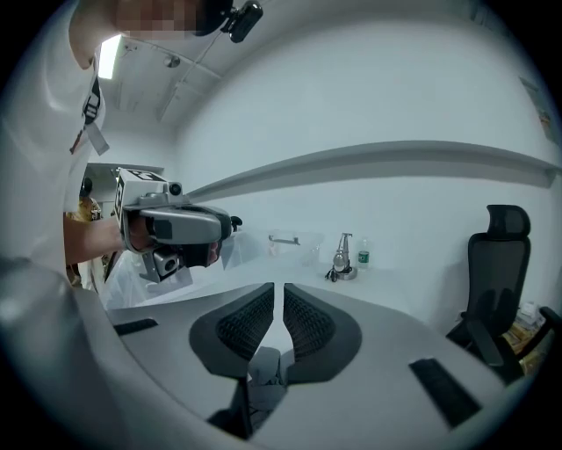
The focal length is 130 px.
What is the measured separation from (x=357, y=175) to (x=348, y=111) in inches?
15.61

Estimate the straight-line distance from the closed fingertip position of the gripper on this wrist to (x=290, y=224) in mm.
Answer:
968

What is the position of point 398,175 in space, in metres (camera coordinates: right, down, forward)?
(0.716, -0.280, 0.608)

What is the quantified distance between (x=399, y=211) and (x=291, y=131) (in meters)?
0.86

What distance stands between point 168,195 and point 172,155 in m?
3.28

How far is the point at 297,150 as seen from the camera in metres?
0.81

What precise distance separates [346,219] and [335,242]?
0.581 ft

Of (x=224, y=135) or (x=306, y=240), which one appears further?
(x=224, y=135)

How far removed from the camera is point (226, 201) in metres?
1.52

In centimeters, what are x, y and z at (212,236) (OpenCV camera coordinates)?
(-6.1, 1.3, 11.5)

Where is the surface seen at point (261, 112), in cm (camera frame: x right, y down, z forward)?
(-14.2, -93.7, 93.5)

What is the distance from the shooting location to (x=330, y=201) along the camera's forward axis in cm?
86.9

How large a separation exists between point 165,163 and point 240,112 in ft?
7.36

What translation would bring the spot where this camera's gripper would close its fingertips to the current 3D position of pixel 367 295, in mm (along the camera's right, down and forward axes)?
(426, 290, 401)

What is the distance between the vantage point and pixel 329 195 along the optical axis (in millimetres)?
869

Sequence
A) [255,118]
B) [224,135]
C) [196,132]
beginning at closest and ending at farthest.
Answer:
[255,118] < [224,135] < [196,132]

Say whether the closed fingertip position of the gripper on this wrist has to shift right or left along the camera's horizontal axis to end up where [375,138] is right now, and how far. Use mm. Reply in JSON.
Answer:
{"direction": "right", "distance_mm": 519}

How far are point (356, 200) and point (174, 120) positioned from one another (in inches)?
140.25

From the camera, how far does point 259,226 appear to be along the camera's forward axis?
125.4 cm

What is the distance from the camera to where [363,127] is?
563 millimetres

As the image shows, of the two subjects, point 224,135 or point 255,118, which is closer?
point 255,118

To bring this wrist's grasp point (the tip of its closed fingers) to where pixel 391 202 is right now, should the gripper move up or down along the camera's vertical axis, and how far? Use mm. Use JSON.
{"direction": "up", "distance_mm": 172}

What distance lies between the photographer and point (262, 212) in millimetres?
1221

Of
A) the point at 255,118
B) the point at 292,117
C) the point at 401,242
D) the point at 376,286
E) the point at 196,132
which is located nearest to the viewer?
the point at 376,286

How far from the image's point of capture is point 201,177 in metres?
1.53

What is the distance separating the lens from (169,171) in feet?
7.30
